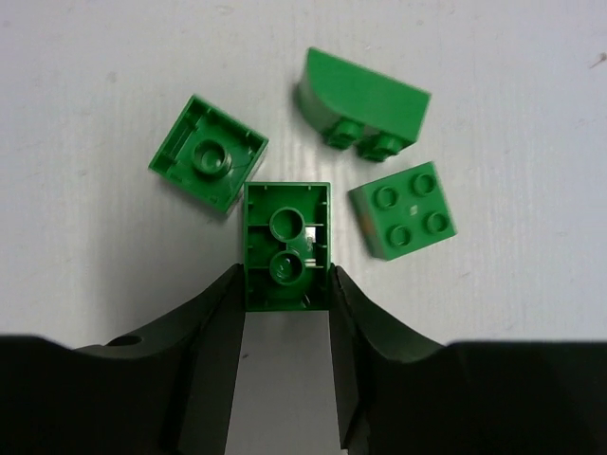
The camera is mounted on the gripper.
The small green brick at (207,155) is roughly 0.030 metres across.
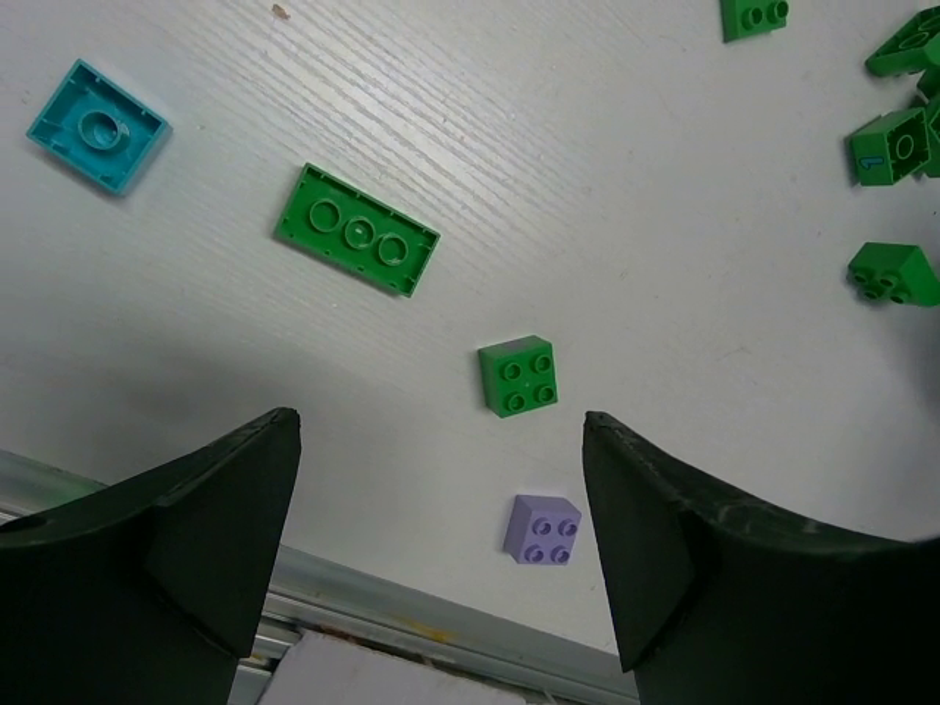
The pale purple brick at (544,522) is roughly 0.035 metres across.
